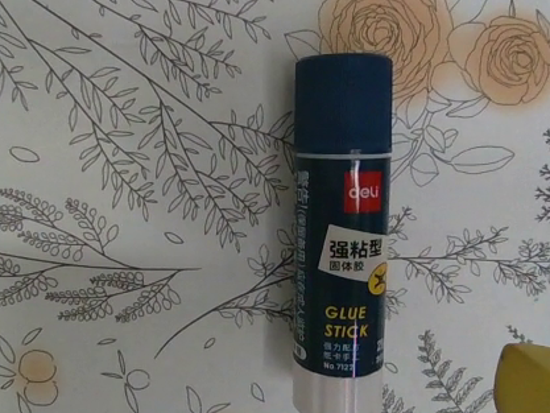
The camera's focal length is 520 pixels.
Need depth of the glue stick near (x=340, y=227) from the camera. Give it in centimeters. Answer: 13.1
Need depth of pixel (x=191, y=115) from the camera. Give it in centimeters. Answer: 14.3
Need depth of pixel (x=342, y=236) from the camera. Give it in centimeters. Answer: 13.1
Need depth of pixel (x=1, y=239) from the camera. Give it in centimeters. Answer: 13.7
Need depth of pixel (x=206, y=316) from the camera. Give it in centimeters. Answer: 15.2
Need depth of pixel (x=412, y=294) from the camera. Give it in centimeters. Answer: 16.5
